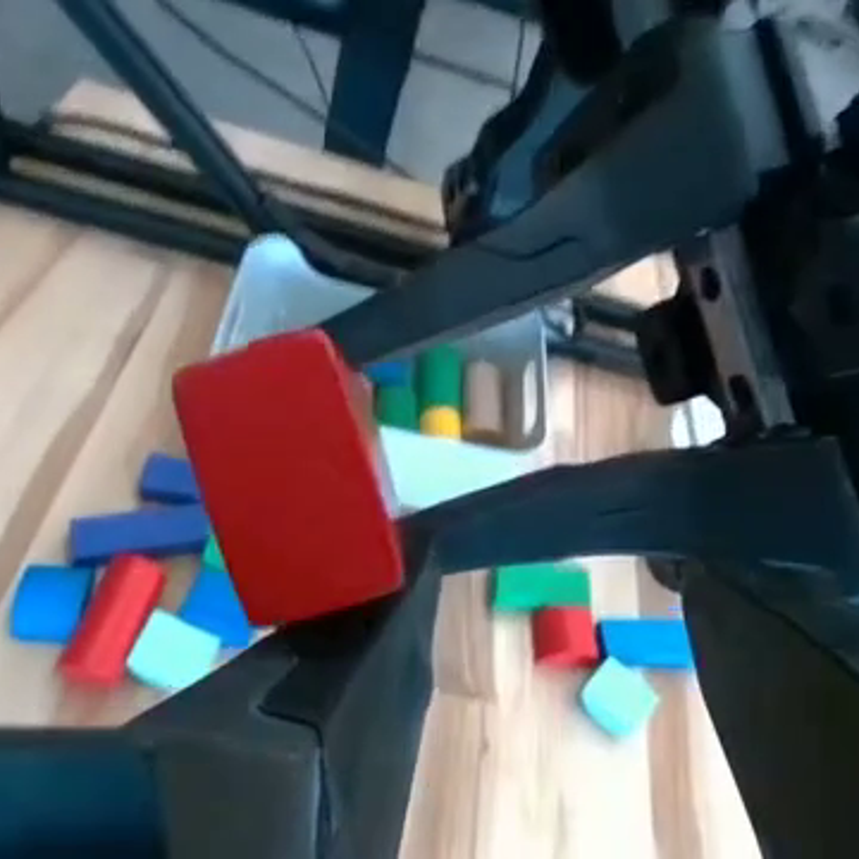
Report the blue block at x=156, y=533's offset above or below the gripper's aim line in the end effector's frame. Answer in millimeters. 137 millimeters down
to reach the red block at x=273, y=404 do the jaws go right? no
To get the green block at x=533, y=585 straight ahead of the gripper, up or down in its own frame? down
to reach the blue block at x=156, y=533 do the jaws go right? no
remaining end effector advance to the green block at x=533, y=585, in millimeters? approximately 313 millimeters
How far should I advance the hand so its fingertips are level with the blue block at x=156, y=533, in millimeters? approximately 269 millimeters
